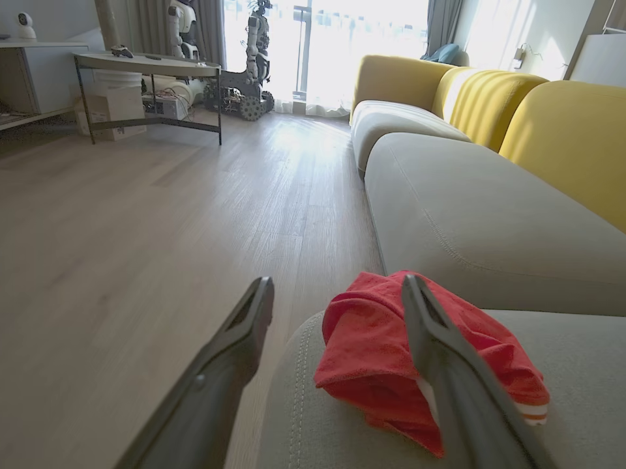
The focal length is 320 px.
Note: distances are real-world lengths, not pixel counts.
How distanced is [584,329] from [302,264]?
830mm

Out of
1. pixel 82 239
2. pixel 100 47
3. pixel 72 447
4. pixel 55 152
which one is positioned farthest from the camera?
pixel 100 47

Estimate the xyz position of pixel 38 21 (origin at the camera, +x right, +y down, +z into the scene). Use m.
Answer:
(-1.803, -1.399, 2.164)

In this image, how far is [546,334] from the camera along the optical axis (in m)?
0.385

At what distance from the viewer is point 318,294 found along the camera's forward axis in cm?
100.2

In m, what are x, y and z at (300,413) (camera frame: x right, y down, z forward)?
(-0.012, 0.173, 0.315)

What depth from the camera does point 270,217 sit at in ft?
4.676

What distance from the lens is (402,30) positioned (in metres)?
3.454

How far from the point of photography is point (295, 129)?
3095 millimetres

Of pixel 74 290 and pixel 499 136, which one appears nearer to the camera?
pixel 74 290

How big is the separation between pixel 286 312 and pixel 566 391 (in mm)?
695

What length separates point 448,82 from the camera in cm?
236.4

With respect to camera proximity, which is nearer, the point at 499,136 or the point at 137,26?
the point at 499,136

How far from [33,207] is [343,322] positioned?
5.068 feet

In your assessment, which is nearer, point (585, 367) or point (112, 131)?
point (585, 367)

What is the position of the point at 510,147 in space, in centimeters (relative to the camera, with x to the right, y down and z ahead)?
(89.0, -39.1, 140.0)

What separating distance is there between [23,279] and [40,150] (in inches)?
52.40

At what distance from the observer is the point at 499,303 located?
21.82 inches

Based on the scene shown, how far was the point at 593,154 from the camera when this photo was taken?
3.098 ft

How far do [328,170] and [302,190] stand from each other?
1.399ft

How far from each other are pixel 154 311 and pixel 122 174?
3.645ft

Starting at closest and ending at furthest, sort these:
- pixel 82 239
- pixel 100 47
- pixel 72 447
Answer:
pixel 72 447
pixel 82 239
pixel 100 47

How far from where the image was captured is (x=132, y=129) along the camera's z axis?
91.46 inches
